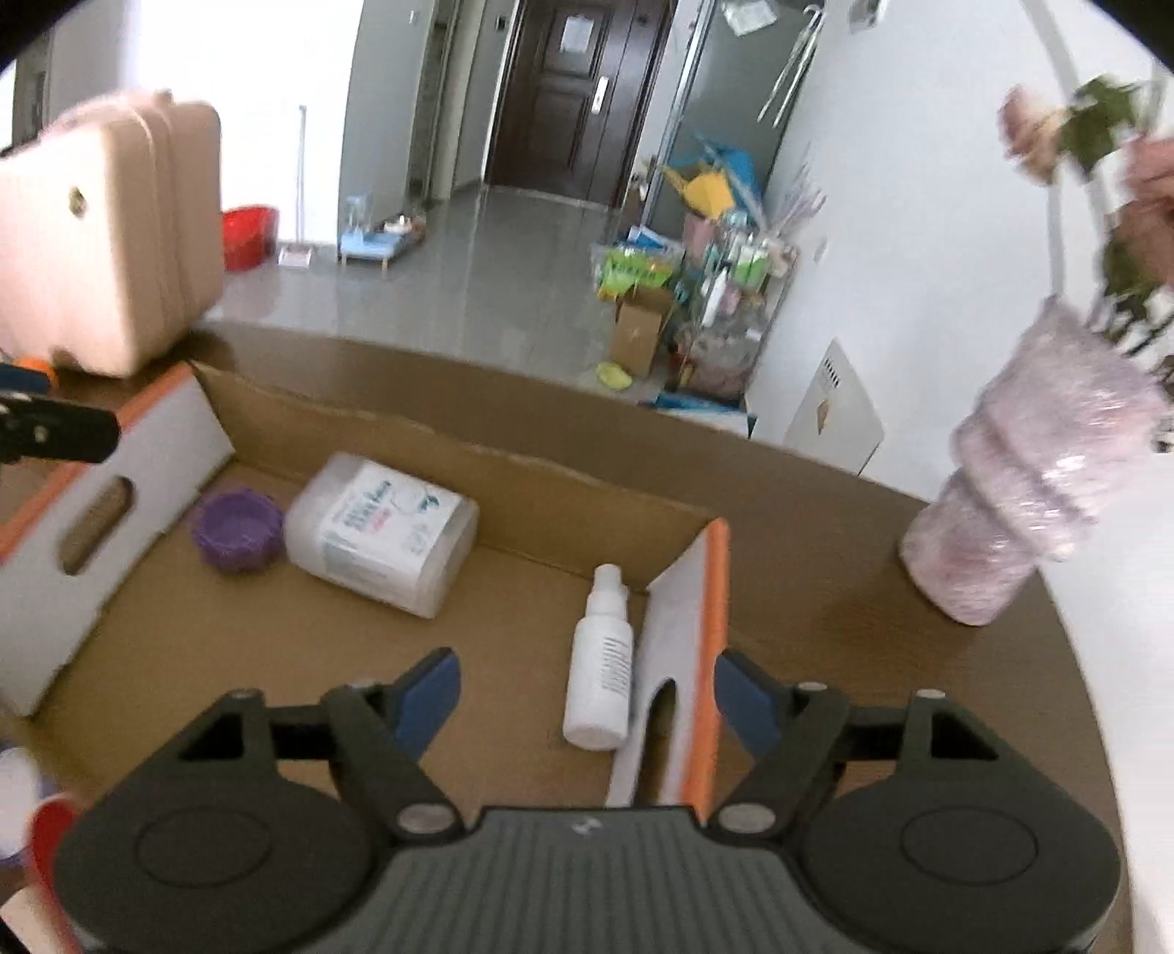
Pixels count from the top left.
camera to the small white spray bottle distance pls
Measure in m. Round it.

Estimated at 0.24 m.

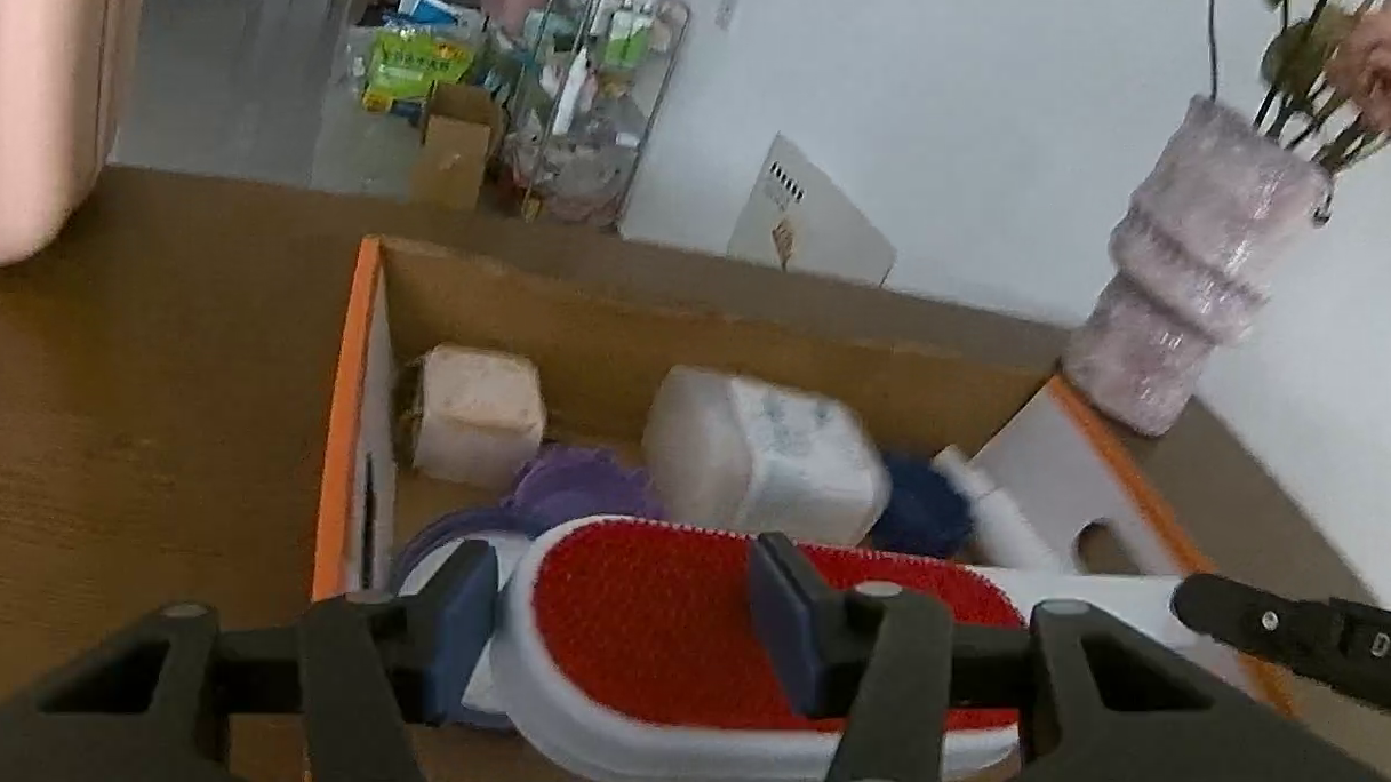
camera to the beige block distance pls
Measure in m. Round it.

Estimated at 0.29 m.

